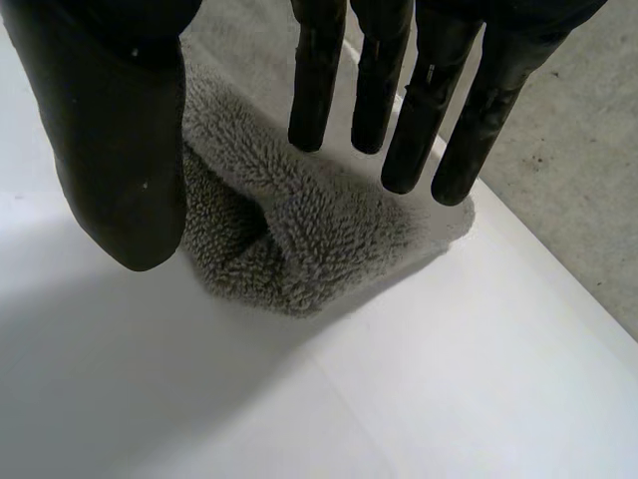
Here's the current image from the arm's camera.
The spot at pixel (589,314) lies at roughly 492 millimetres from the camera.
Taking depth into account, the spot at pixel (550,261) and the spot at pixel (550,215) are 80 millimetres apart.
As the crow flies, the spot at pixel (618,285) to the spot at pixel (590,167) is 171 millimetres.
